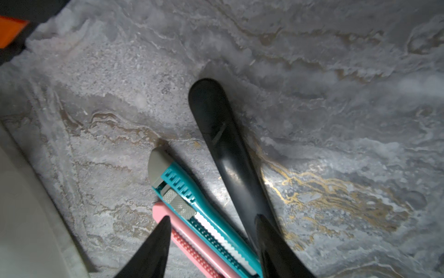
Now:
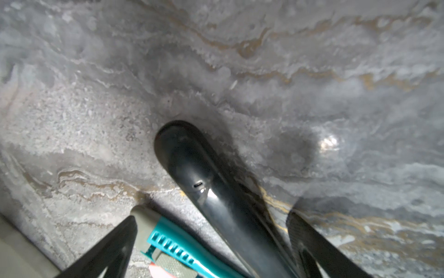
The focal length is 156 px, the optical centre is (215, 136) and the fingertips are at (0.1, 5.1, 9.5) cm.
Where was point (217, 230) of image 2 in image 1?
[220, 173]
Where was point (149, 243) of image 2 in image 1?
[162, 178]
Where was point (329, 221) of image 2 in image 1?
[304, 179]
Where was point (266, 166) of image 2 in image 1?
[264, 128]
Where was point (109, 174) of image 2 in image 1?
[138, 120]
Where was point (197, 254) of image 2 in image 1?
[197, 196]
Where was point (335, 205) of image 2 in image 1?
[310, 166]
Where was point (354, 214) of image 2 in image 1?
[322, 175]
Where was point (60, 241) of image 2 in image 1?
[71, 181]
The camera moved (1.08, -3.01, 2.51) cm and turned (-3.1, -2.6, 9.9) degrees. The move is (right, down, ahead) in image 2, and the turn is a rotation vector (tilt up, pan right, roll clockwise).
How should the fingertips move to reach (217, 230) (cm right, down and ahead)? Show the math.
Same point in image 1: (220, 173)
Lens distortion: small
Without the rotation = (220, 173) rotated by (3.1, 2.6, -9.9) degrees = (232, 162)
Disparity in y = 162 - 230 = -68 px
Pixels from centre = 162 - 136 = 26 px
Depth = (focal length · move down - pixels from centre · move ahead) / disparity = (156 · (-3.01) - 26 · 2.51) / (-68) = (-469.56 - 65.26) / (-68) = -534.82 / (-68) = 7.9 cm
Right of the camera ≈ 0.1 cm
Down from the camera ≈ 4.4 cm
From the fingertips = (right, down, depth) - fingertips = (0.1, 4.4, 7.9) - (0.1, 5.1, 9.5) = (0.0, -0.7, -1.6) cm
Between the fingers? maybe
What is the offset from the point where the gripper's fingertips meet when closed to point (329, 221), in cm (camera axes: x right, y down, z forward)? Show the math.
Same point in image 1: (304, 179)
Lens distortion: small
Without the rotation = (304, 179) rotated by (3.1, 2.6, -9.9) degrees = (318, 154)
Disparity in y = 154 - 221 = -67 px
Pixels from centre = 154 - 136 = 18 px
Depth = (focal length · move down - pixels from centre · move ahead) / disparity = (156 · (-3.01) - 18 · 2.51) / (-67) = (-469.56 - 45.18) / (-67) = -514.74 / (-67) = 7.7 cm
Right of the camera ≈ 5.7 cm
Down from the camera ≈ 3.9 cm
From the fingertips = (right, down, depth) - fingertips = (5.7, 3.9, 7.7) - (0.1, 5.1, 9.5) = (5.6, -1.2, -1.8) cm
Between the fingers? no
